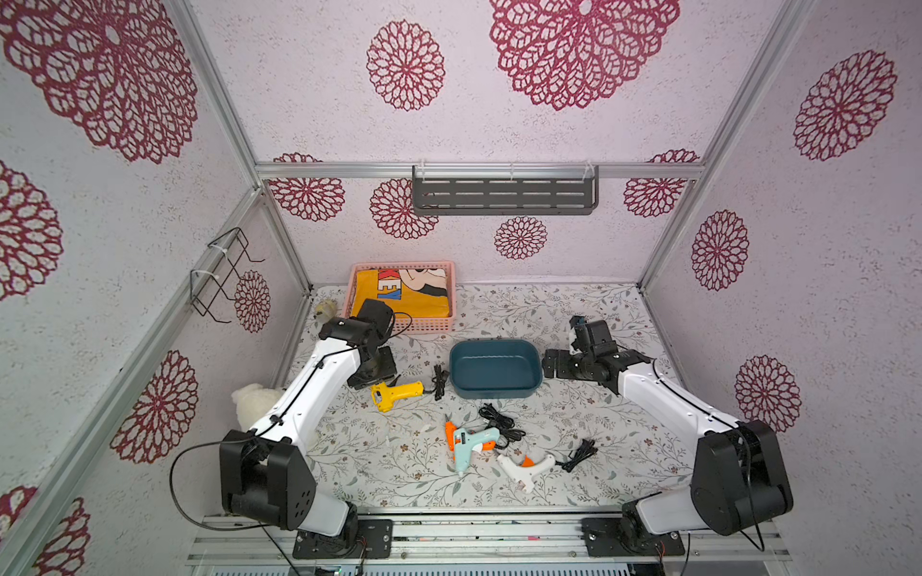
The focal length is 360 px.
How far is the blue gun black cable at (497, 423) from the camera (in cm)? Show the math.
True size ~ 11.6 cm
Edges: (482, 405), (512, 441)
Size in pixels = sqrt((512 - 482)**2 + (441 - 405)**2) = 47 px
Distance from the camera = focal length * true size / size in pixels = 360 * 11.6 / 47 = 88.9 cm
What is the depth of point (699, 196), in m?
0.99
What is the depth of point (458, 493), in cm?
81.8
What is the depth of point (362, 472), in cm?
84.7
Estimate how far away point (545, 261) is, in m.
1.23
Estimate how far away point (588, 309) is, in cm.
118.6
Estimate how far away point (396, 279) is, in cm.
115.2
